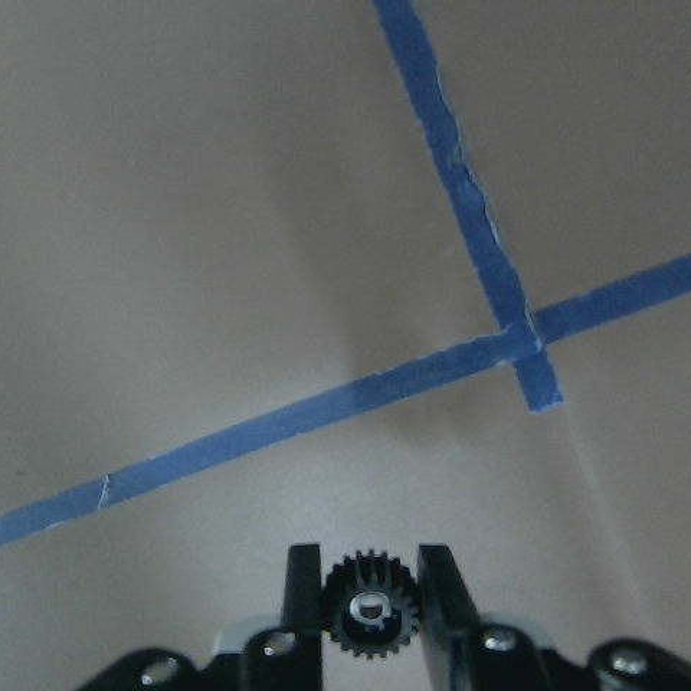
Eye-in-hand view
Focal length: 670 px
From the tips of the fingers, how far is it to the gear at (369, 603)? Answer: 0.012 meters
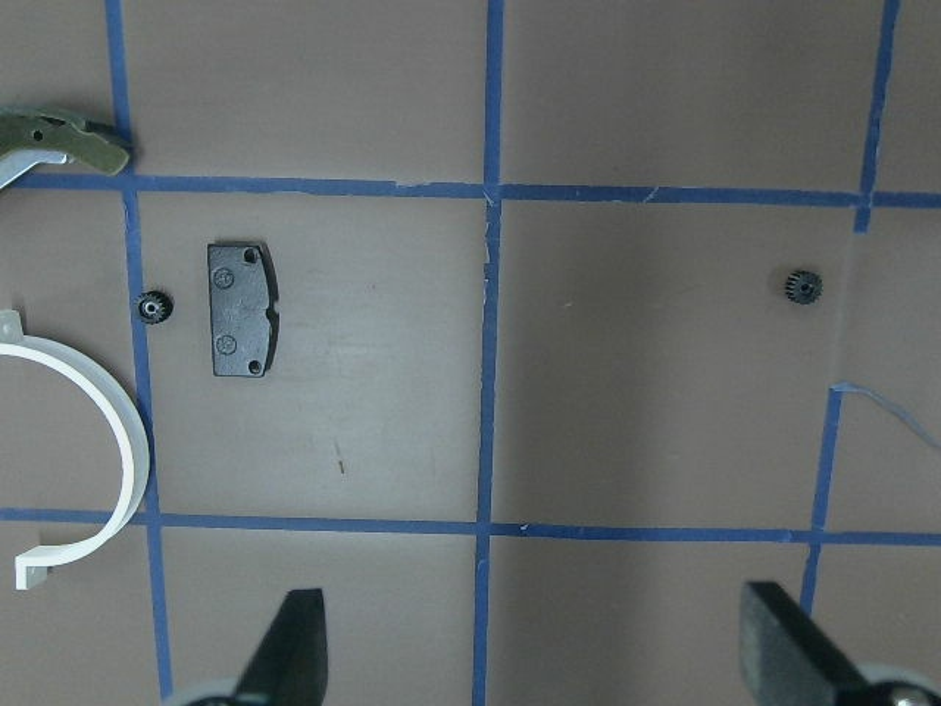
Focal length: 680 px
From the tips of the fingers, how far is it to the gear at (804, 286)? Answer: 0.374 meters
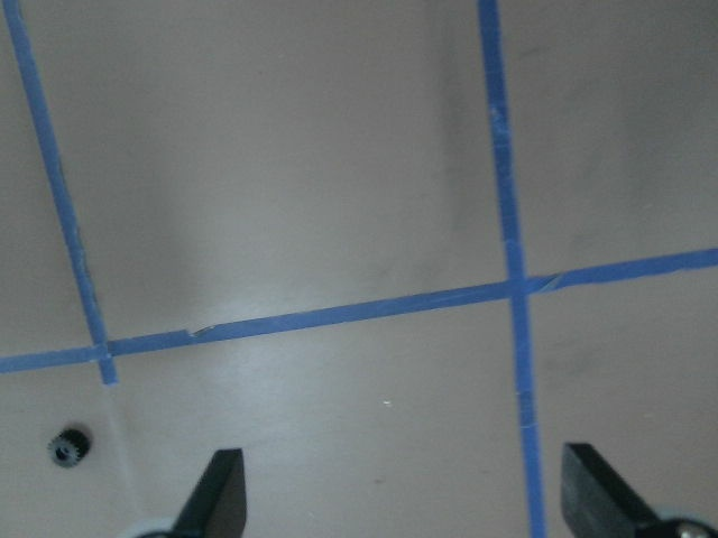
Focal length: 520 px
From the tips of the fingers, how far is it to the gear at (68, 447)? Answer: 0.257 meters
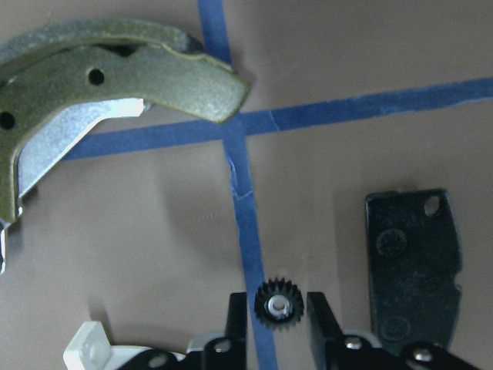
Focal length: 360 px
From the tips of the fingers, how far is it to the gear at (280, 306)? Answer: 0.004 meters
